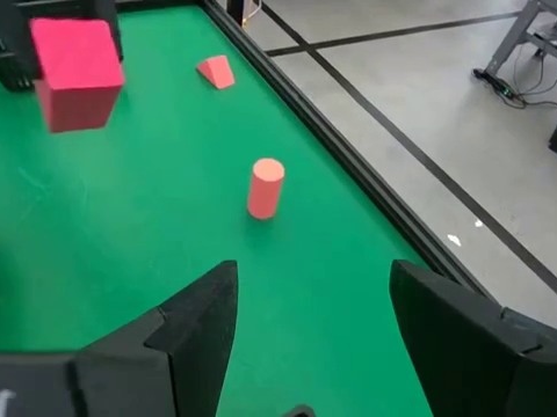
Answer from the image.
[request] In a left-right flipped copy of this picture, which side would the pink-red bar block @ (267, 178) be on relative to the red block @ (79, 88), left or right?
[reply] left
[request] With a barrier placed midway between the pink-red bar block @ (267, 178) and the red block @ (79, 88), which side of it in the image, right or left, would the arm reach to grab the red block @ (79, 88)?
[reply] left
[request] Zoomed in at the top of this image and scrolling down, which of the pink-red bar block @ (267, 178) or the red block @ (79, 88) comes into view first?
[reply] the red block
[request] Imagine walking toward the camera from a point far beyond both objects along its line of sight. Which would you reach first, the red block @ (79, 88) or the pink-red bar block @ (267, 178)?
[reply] the pink-red bar block
